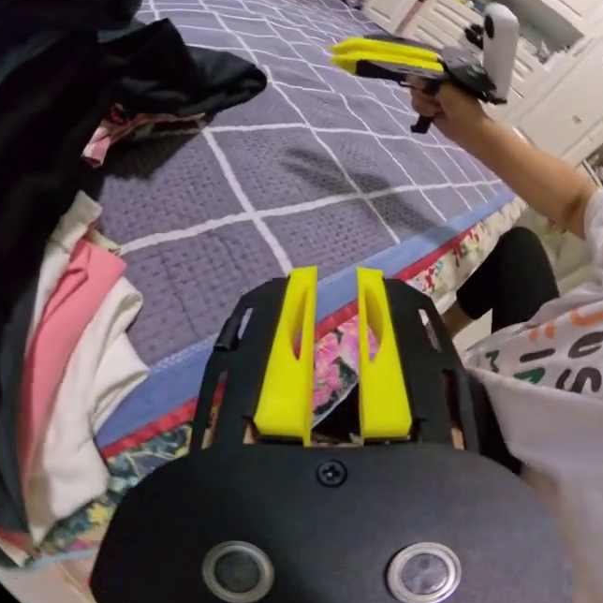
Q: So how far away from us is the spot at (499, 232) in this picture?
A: approximately 74.6 cm
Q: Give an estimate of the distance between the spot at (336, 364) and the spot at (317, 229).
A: approximately 18.6 cm
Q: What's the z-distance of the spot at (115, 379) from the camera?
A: approximately 19.9 cm
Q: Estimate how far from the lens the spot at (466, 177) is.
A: approximately 75.4 cm
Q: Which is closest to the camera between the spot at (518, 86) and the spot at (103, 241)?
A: the spot at (103, 241)
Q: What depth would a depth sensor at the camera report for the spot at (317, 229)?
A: approximately 36.3 cm
